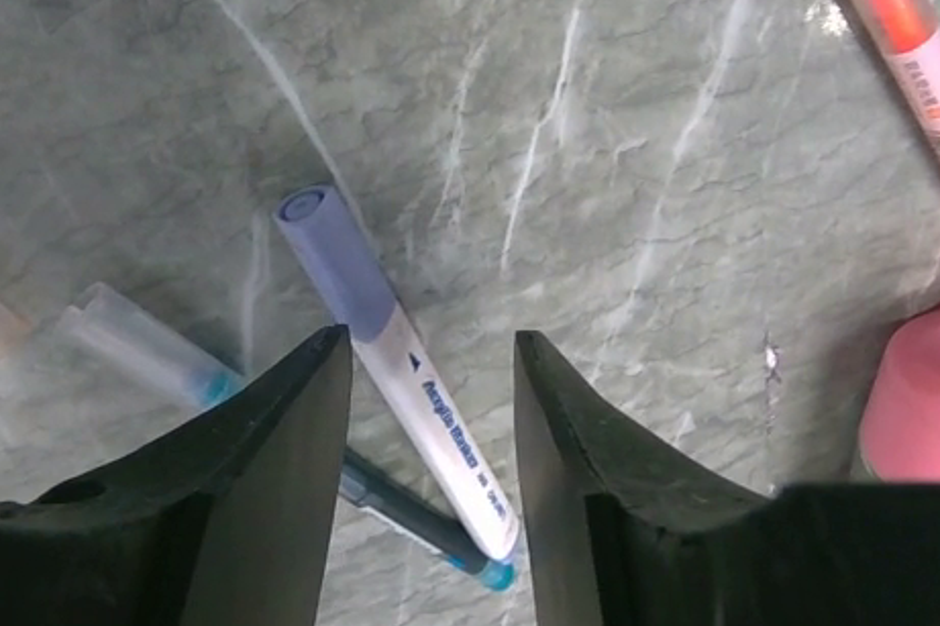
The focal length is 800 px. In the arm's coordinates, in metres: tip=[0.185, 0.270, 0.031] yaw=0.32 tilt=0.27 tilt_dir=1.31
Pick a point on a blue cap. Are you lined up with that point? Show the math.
Blue cap: at (325, 237)
Where the gripper would land: (416, 277)
Gap right in the picture ≈ -0.016 m
Gap up in the picture ≈ 0.018 m
Picture right, in the arm's axes = (cos(yaw), sin(yaw)) = (cos(0.32), sin(0.32)) = (0.949, 0.315)
Picture up, in the arm's axes = (-sin(yaw), cos(yaw)) = (-0.315, 0.949)
Move = gap right * picture right + gap up * picture up = -0.016 * (0.949, 0.315) + 0.018 * (-0.315, 0.949) = (-0.021, 0.012) m
Goal = tip + move = (0.185, 0.270) + (-0.021, 0.012) = (0.164, 0.282) m
Distance to move = sqrt((-0.021)^2 + 0.012^2) = 0.024 m
Lined up (within 0.02 m)? 0.024 >= 0.02, so no
